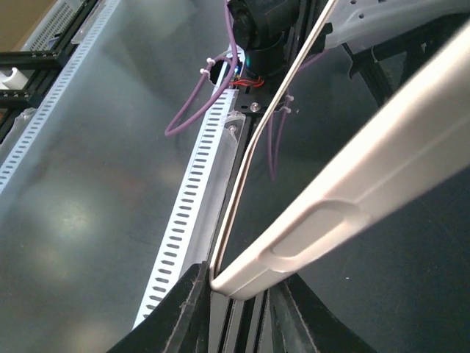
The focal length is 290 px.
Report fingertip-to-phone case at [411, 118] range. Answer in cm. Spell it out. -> seven centimetres
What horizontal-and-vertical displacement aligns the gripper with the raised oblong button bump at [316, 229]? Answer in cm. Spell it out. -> right: one centimetre, up: four centimetres
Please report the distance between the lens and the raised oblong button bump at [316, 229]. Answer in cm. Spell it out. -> five centimetres
